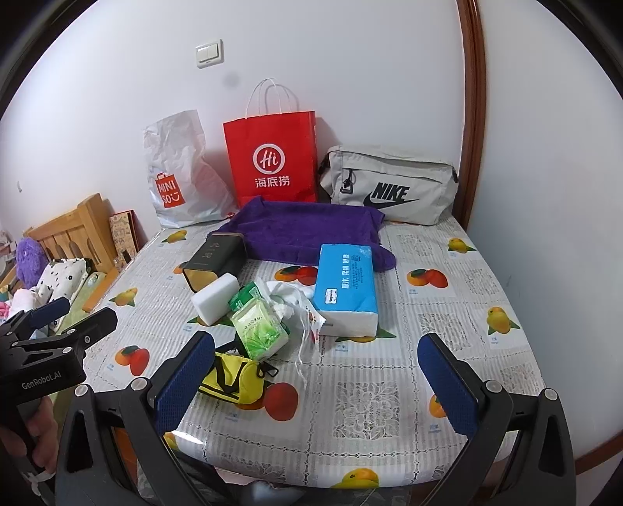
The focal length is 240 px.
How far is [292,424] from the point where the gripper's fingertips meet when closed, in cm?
18.5

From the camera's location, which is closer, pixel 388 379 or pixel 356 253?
pixel 388 379

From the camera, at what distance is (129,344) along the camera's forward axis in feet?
1.024

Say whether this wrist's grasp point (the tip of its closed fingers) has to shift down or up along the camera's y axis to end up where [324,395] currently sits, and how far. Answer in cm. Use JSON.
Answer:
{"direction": "down", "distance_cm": 12.5}

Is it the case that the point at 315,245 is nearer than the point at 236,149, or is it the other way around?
the point at 315,245

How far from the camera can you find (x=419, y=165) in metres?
0.538

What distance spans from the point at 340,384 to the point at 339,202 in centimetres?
46.2

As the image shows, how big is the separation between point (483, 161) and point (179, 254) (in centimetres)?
91.6

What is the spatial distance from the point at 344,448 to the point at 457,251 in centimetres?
47.0

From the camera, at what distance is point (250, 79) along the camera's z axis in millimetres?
530

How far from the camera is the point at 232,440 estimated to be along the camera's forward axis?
213mm

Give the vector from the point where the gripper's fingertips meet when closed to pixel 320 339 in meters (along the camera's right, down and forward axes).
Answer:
(0.005, 0.070, 0.201)

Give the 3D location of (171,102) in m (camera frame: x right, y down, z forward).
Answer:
(-0.477, -0.535, 0.546)

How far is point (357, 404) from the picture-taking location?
9.86 inches

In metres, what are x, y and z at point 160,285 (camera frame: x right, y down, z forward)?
(-0.337, 0.046, 0.436)

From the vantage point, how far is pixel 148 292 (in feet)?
1.377

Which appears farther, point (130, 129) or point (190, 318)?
point (130, 129)

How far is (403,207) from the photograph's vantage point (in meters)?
0.568

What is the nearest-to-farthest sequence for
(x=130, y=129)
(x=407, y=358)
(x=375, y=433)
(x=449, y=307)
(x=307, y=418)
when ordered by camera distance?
(x=375, y=433) → (x=307, y=418) → (x=407, y=358) → (x=449, y=307) → (x=130, y=129)

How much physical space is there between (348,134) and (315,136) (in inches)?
4.49

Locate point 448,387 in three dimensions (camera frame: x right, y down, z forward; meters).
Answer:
(0.051, 0.047, 0.074)

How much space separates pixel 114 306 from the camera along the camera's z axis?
1.246 ft

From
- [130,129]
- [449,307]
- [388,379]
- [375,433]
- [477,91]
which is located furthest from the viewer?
[130,129]

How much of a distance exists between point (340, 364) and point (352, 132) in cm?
62.7

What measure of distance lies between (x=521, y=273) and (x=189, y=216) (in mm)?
912

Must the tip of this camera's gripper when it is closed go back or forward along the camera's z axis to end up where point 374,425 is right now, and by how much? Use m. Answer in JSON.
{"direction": "forward", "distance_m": 0.095}

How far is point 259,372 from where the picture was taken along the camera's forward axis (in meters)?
0.273
